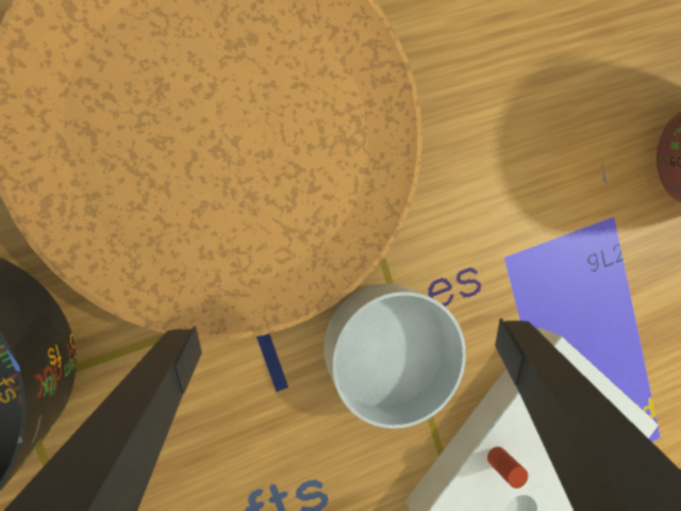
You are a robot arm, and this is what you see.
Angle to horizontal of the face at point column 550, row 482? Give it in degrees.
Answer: about 0 deg
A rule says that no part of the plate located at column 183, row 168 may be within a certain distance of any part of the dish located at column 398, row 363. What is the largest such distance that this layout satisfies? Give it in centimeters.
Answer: about 0.4 cm
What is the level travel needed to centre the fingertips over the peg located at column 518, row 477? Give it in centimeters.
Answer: about 10.6 cm
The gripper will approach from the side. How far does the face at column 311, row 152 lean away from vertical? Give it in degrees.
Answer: about 90 deg
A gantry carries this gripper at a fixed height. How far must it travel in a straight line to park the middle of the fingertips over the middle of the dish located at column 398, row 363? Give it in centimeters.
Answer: about 3.9 cm
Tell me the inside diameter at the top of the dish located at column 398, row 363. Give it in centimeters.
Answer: about 5.2 cm
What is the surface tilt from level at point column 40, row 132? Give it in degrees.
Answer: about 21 deg
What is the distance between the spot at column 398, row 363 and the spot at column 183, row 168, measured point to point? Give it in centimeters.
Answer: about 11.8 cm
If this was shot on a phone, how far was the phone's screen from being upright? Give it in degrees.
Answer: about 77 deg
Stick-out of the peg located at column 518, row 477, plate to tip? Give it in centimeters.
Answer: about 1.5 cm
